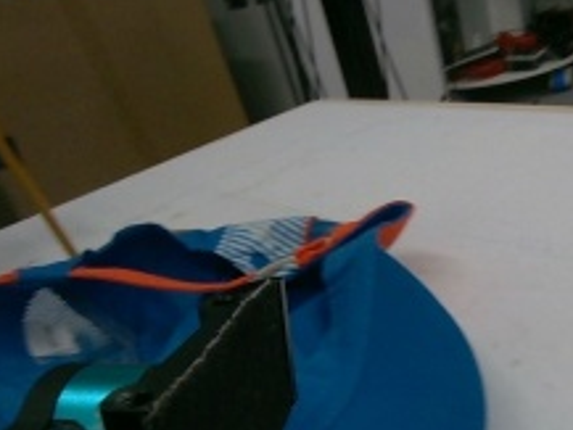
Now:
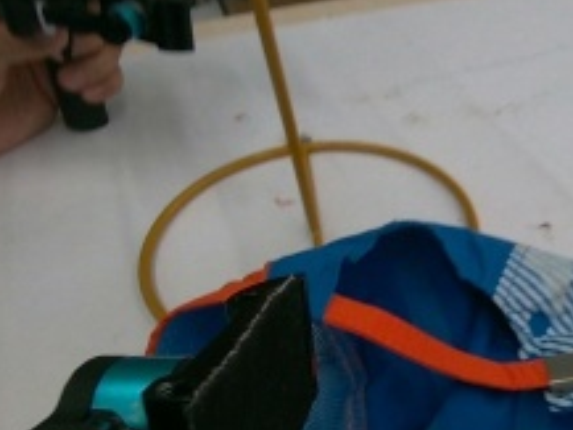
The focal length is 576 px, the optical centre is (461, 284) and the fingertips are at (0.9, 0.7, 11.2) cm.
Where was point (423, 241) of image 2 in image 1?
[158, 238]
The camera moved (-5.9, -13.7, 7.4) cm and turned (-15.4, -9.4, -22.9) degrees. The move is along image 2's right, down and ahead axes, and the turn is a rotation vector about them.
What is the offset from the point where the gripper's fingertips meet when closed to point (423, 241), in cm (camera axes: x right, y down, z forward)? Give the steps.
Match in image 1: (158, 238)
Lens distortion: small
Without the rotation = (158, 238) rotated by (15.4, 9.4, 22.9) degrees = (321, -14)
Disparity in y = -14 - 241 = -255 px
Pixels from centre = -14 - 284 = -298 px
Depth = (focal length × move down - pixels from centre × move ahead) / disparity = (576 × (-13.7) - (-298) × 7.4) / (-255) = (-7891.2 - (-2205.2)) / (-255) = -5686 / (-255) = 22.3 cm
Right of the camera = (x - centre x) × depth / focal length = (423 - 461) × 22.3 / 576 = -1.5 cm
Down from the camera = (y - centre y) × depth / focal length = (241 - 284) × 22.3 / 576 = -1.7 cm
From the fingertips = (right, down, depth) - fingertips = (-1.5, -1.7, 22.3) - (0.9, 0.7, 11.2) = (-2.4, -2.4, 11.1) cm
Between the fingers? no
